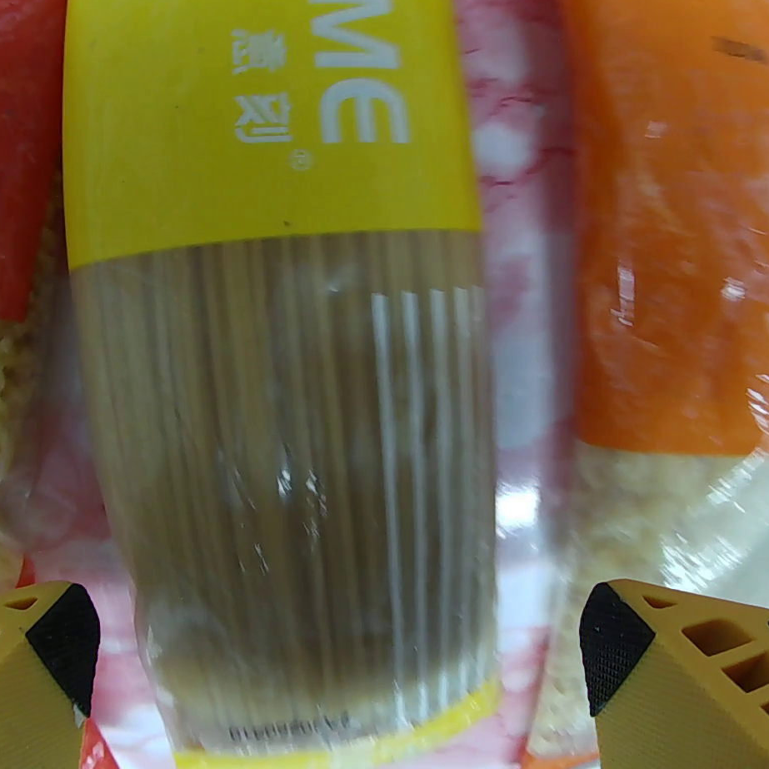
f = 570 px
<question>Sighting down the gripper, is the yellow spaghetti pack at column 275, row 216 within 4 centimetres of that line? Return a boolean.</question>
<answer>False</answer>
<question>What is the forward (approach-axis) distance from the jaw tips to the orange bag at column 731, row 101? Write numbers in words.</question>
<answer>Three centimetres</answer>
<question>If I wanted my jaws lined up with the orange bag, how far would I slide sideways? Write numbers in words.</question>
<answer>Right: nine centimetres</answer>
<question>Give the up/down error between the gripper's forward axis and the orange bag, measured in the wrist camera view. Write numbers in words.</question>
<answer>Up: nine centimetres</answer>
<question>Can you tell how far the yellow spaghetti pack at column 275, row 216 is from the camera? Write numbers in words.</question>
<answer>Eight centimetres</answer>
